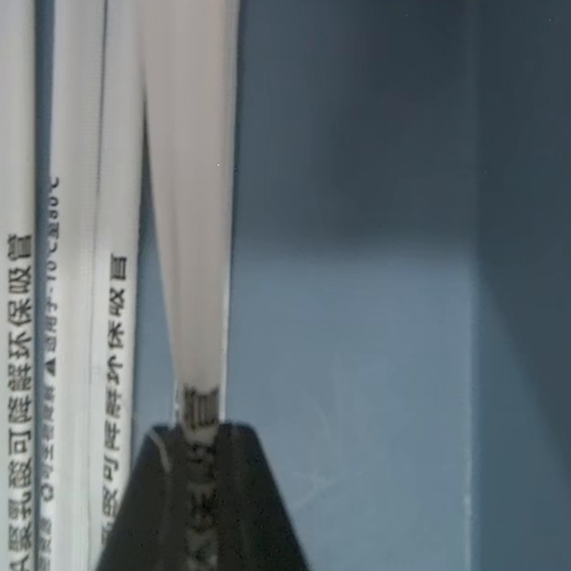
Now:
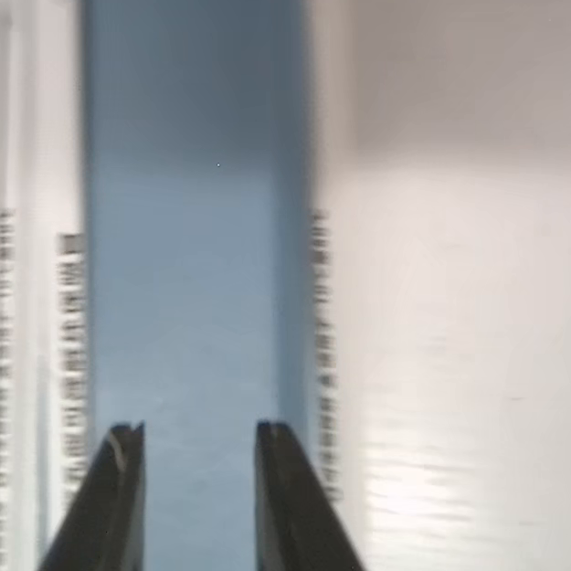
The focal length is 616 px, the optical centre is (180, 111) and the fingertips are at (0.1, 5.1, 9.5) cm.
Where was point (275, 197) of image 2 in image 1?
[476, 273]
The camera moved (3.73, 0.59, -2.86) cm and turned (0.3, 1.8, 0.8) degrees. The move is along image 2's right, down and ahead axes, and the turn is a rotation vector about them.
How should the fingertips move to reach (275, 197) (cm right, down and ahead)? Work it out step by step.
In image 1: (476, 273)
Lens distortion: small
Corrected for the turn = (476, 273) rotated by (-0.3, -1.8, -0.8) degrees = (455, 270)
Shift in x = 455 - 275 = 180 px
Pixels from centre = 455 - 180 = 275 px
Depth = (focal length · move right - pixels from centre · move ahead) / shift = (616 · 3.73 - 275 · (-2.86)) / 180 = (2297.68 - (-786.5)) / 180 = 3084.18 / 180 = 17.1 cm
Right of the camera = (x - centre x) · depth / focal length = (275 - 180) · 17.1 / 616 = 2.6 cm
Down from the camera = (y - centre y) · depth / focal length = (197 - 111) · 17.1 / 616 = 2.4 cm
Offset = (right, down, depth) - fingertips = (2.6, 2.4, 17.1) - (0.1, 5.1, 9.5) = (2.5, -2.7, 7.6) cm
Would the fingertips close on that exact spot? no
